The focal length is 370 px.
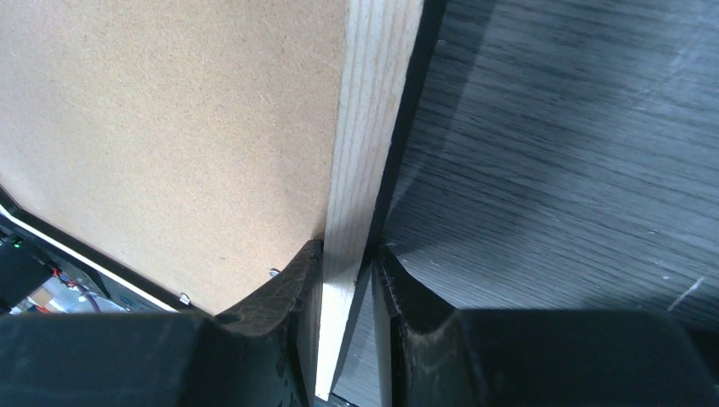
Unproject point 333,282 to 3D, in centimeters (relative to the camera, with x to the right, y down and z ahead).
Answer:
(-0.9, 3.0, 14.8)

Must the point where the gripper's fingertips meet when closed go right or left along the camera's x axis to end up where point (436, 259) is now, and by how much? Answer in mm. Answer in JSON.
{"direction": "right", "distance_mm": 33}

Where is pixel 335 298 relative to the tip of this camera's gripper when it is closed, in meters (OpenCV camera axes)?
(-0.005, 0.020, 0.006)

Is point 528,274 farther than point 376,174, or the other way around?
point 528,274

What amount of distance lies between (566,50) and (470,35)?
2.0cm

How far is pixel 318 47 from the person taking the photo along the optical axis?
0.293ft

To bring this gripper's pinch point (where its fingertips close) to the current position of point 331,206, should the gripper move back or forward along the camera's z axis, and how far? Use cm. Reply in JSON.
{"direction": "back", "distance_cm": 3.3}

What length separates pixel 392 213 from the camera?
130 mm

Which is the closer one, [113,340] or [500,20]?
[113,340]

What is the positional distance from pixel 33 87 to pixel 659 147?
23.0cm

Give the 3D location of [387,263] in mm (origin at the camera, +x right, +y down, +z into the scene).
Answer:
(10, 18, 119)

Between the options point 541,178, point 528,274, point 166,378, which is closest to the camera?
point 166,378

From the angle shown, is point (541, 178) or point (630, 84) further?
point (541, 178)

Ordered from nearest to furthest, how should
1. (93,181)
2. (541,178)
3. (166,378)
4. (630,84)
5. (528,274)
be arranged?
(166,378) < (630,84) < (541,178) < (528,274) < (93,181)

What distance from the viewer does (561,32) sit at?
0.073 m

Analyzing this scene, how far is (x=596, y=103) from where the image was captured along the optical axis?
0.079m

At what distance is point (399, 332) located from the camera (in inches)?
2.75

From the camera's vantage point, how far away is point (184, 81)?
117 millimetres

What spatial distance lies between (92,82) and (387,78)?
125 millimetres

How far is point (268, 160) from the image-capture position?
0.126 metres

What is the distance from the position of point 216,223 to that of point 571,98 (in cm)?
15.0

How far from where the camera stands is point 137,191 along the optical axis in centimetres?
18.8

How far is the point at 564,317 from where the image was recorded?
1.35 inches

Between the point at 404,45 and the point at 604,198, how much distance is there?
64mm

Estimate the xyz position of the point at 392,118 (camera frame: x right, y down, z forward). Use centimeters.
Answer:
(0.9, -2.1, 8.6)

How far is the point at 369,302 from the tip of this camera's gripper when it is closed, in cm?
4.4

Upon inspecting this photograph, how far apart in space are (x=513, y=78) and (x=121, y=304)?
51.4cm
